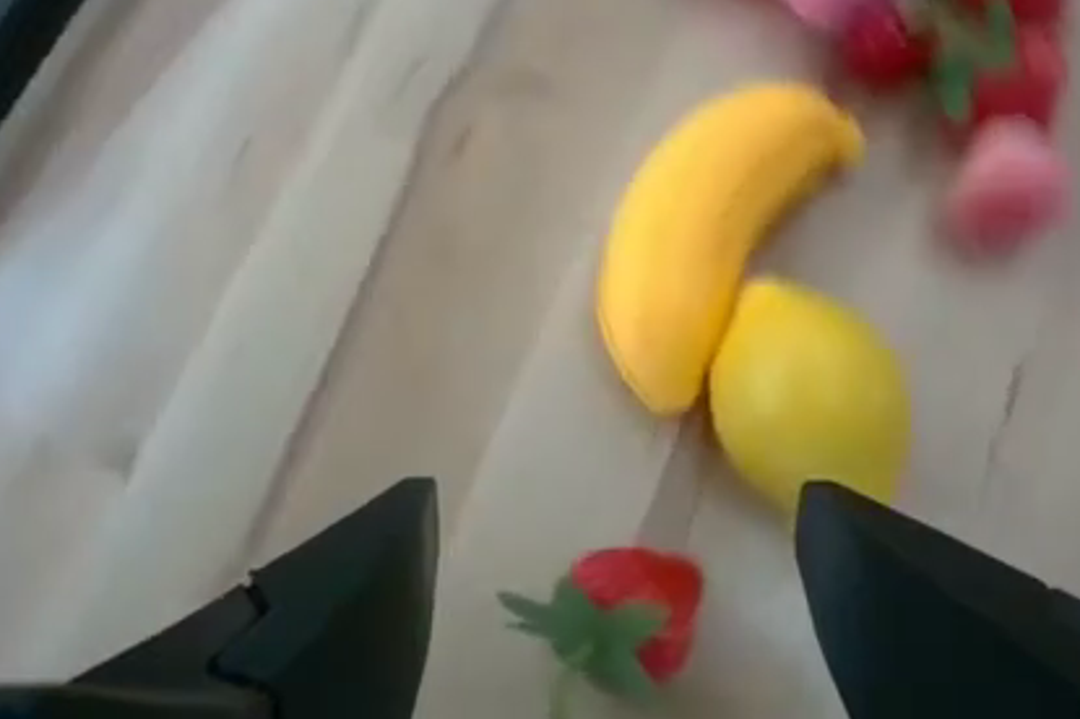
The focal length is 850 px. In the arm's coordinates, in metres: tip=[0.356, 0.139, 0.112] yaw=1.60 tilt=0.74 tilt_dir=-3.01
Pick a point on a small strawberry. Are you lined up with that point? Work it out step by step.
Small strawberry: at (615, 621)
Where the gripper would land if lowered straight down: (628, 598)
Gap right in the picture ~ -0.003 m
Gap up in the picture ~ -0.004 m
Picture right, in the arm's axes = (cos(yaw), sin(yaw)) = (cos(1.60), sin(1.60)) = (-0.029, 1.000)
Picture up, in the arm's axes = (-sin(yaw), cos(yaw)) = (-1.000, -0.029)
Move = gap right * picture right + gap up * picture up = -0.003 * (-0.029, 1.000) + (-0.004) * (-1.000, -0.029) = (0.004, -0.003) m
Target = tip + move = (0.356, 0.139) + (0.004, -0.003) = (0.360, 0.136) m
Distance to move = sqrt(0.004**2 + (-0.003)**2) = 0.005 m
Lined up (within 0.02 m)? 0.005 < 0.02, so yes
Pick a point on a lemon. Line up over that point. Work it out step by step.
Lemon: at (810, 407)
Where the gripper would land if lowered straight down: (628, 598)
Gap right in the picture ~ 0.041 m
Gap up in the picture ~ 0.038 m
Picture right, in the arm's axes = (cos(yaw), sin(yaw)) = (cos(1.60), sin(1.60)) = (-0.029, 1.000)
Picture up, in the arm's axes = (-sin(yaw), cos(yaw)) = (-1.000, -0.029)
Move = gap right * picture right + gap up * picture up = 0.041 * (-0.029, 1.000) + 0.038 * (-1.000, -0.029) = (-0.039, 0.040) m
Target = tip + move = (0.356, 0.139) + (-0.039, 0.040) = (0.317, 0.179) m
Distance to move = sqrt((-0.039)**2 + 0.040**2) = 0.056 m
Lined up before the move (within 0.02 m)? 0.056 >= 0.02, so no
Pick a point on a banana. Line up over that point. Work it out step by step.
Banana: at (758, 147)
Where the gripper would land if lowered straight down: (628, 598)
Gap right in the picture ~ 0.037 m
Gap up in the picture ~ 0.107 m
Picture right, in the arm's axes = (cos(yaw), sin(yaw)) = (cos(1.60), sin(1.60)) = (-0.029, 1.000)
Picture up, in the arm's axes = (-sin(yaw), cos(yaw)) = (-1.000, -0.029)
Move = gap right * picture right + gap up * picture up = 0.037 * (-0.029, 1.000) + 0.107 * (-1.000, -0.029) = (-0.108, 0.034) m
Target = tip + move = (0.356, 0.139) + (-0.108, 0.034) = (0.248, 0.173) m
Distance to move = sqrt((-0.108)**2 + 0.034**2) = 0.113 m
Lined up before the move (within 0.02 m)? 0.113 >= 0.02, so no
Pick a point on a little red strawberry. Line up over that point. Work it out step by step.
Little red strawberry: at (886, 50)
Where the gripper would land if lowered straight down: (628, 598)
Gap right in the picture ~ 0.075 m
Gap up in the picture ~ 0.140 m
Picture right, in the arm's axes = (cos(yaw), sin(yaw)) = (cos(1.60), sin(1.60)) = (-0.029, 1.000)
Picture up, in the arm's axes = (-sin(yaw), cos(yaw)) = (-1.000, -0.029)
Move = gap right * picture right + gap up * picture up = 0.075 * (-0.029, 1.000) + 0.140 * (-1.000, -0.029) = (-0.142, 0.071) m
Target = tip + move = (0.356, 0.139) + (-0.142, 0.071) = (0.214, 0.210) m
Distance to move = sqrt((-0.142)**2 + 0.071**2) = 0.159 m
Lined up before the move (within 0.02 m)? 0.159 >= 0.02, so no
